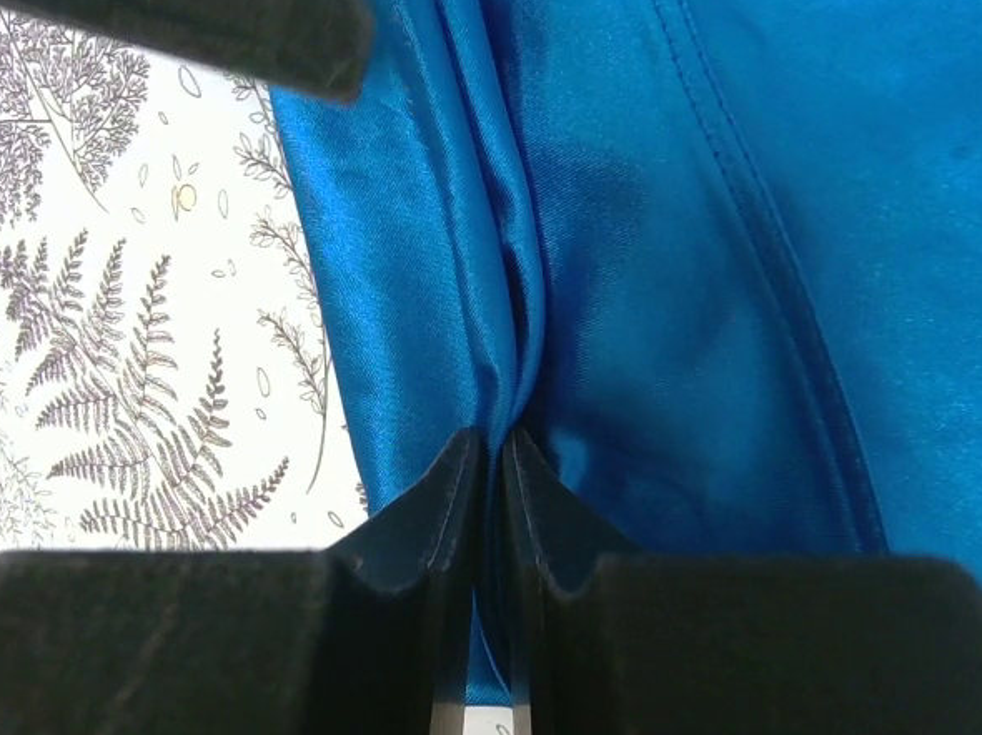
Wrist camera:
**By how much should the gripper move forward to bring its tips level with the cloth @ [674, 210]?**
It's 2.5 cm.

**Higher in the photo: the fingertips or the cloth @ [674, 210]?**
The cloth @ [674, 210] is higher in the photo.

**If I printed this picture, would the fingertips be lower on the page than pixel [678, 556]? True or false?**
False.

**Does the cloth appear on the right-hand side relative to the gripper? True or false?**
True

